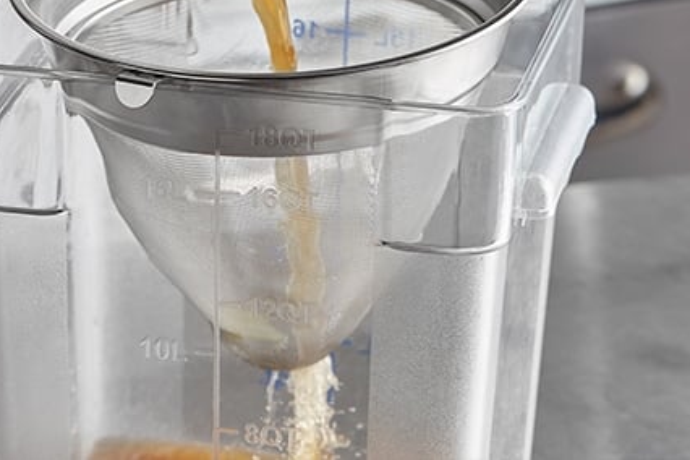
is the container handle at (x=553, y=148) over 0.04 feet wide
yes
